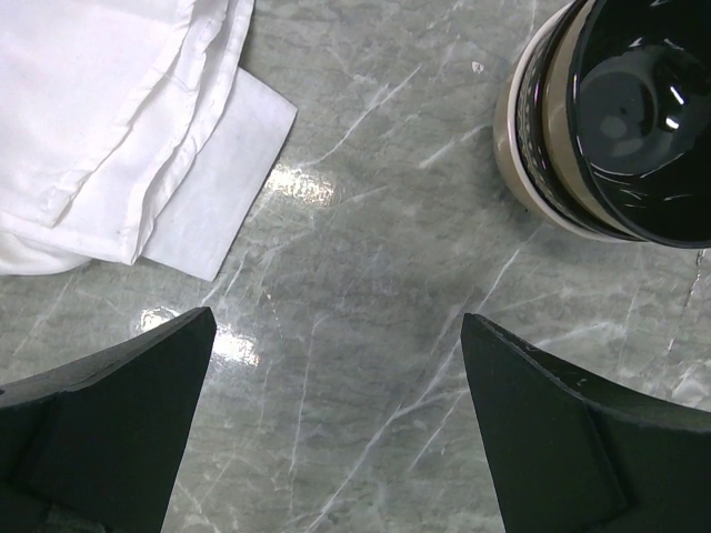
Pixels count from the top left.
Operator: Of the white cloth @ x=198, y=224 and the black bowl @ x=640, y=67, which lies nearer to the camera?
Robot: the black bowl
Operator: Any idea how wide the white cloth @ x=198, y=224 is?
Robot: 1.4 inches
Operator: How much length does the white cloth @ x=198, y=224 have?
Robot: 4.3 inches
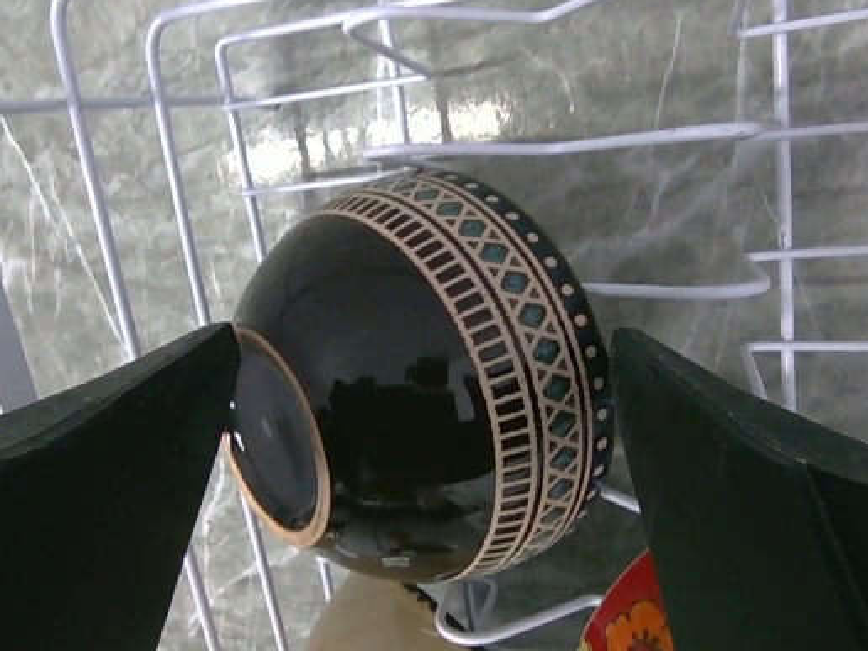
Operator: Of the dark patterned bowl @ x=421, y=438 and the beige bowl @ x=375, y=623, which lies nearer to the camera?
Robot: the dark patterned bowl
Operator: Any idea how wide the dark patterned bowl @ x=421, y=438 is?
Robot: 3.3 inches
